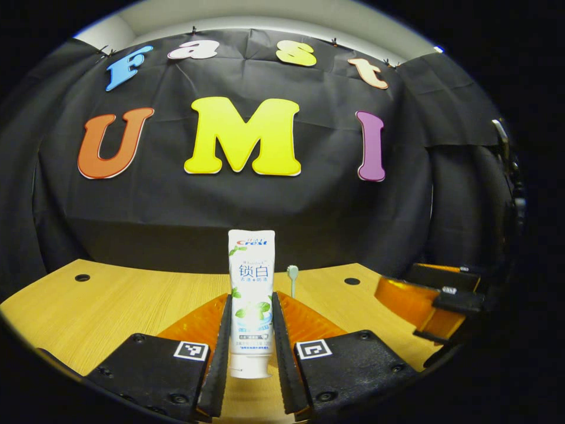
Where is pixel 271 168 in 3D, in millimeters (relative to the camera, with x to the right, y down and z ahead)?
(-31, -150, 562)

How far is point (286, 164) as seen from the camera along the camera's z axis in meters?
0.577

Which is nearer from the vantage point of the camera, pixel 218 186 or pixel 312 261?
pixel 218 186

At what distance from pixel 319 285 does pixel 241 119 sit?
0.657 metres

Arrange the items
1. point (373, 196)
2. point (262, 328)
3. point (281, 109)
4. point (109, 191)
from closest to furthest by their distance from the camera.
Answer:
point (262, 328) < point (109, 191) < point (281, 109) < point (373, 196)

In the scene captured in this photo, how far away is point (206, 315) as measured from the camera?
9.5cm

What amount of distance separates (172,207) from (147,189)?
10.2 centimetres

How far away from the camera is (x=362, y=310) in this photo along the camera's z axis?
1.396 ft

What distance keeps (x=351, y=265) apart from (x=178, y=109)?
0.940 metres

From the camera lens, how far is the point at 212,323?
0.087 metres

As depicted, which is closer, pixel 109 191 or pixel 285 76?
pixel 109 191

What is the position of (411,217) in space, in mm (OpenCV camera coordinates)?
(681, 26, 817)

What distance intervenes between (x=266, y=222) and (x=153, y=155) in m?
0.423

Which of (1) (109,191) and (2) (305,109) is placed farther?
(2) (305,109)

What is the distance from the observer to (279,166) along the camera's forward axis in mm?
571

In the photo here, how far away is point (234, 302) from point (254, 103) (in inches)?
25.28

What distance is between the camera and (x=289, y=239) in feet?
2.002

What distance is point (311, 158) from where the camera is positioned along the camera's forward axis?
605 millimetres

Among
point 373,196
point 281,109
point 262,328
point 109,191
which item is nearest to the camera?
point 262,328

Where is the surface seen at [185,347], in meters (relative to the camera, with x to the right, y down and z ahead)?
(-0.039, 0.067, 0.053)

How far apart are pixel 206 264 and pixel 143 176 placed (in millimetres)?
370

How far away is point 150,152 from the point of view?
1.446 ft

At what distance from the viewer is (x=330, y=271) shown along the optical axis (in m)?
0.681
